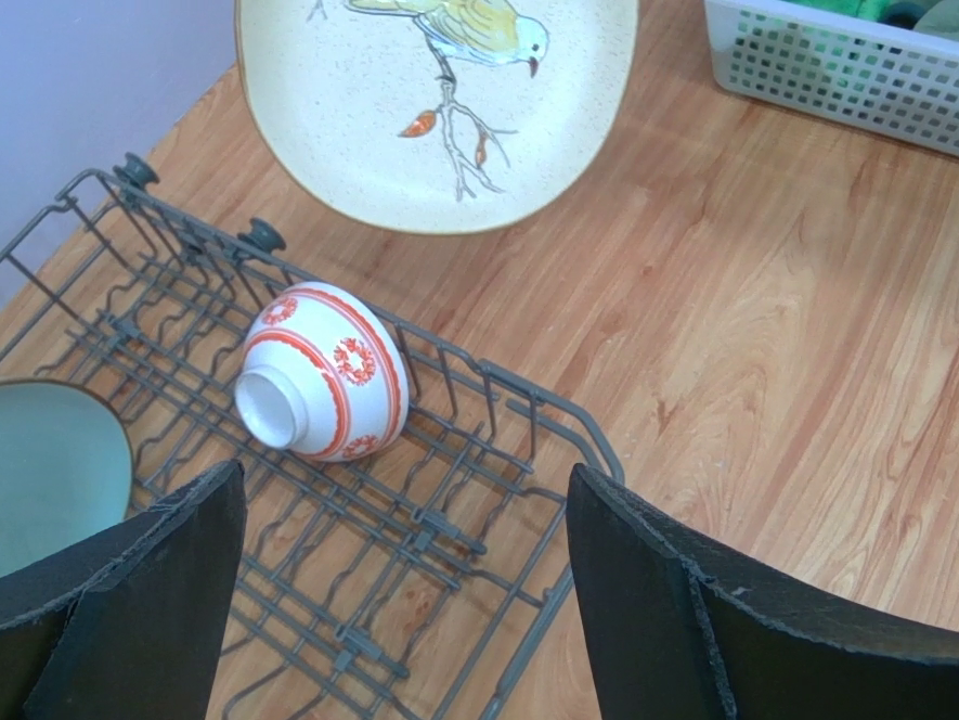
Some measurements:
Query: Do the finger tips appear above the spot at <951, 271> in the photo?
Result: No
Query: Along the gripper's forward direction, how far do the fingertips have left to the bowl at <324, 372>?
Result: 0.176 m
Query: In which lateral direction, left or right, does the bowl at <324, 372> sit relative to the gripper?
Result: Left
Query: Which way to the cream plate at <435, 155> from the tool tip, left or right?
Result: Right
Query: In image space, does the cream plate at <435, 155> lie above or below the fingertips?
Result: Above
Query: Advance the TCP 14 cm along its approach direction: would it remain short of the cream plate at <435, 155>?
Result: Yes
